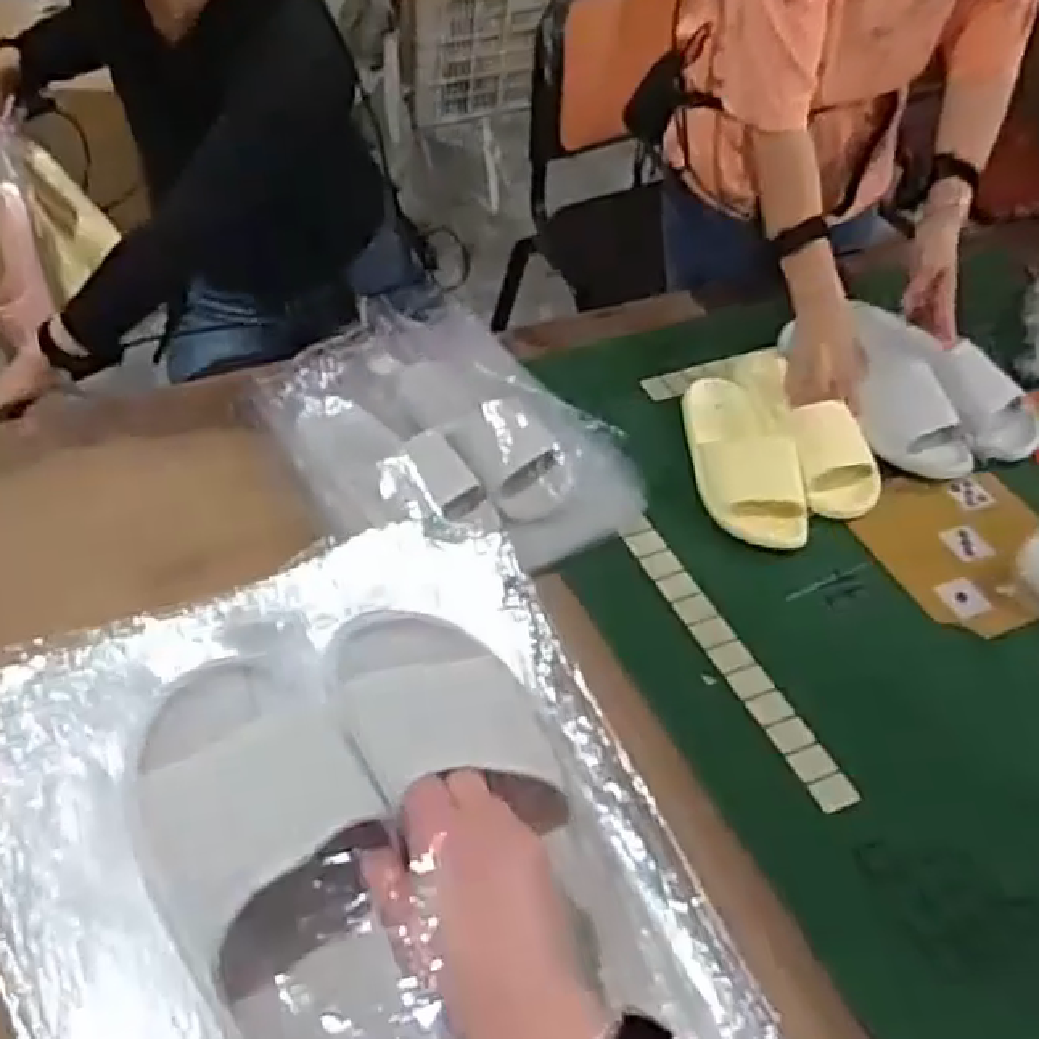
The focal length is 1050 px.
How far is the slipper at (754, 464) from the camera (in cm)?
118.9
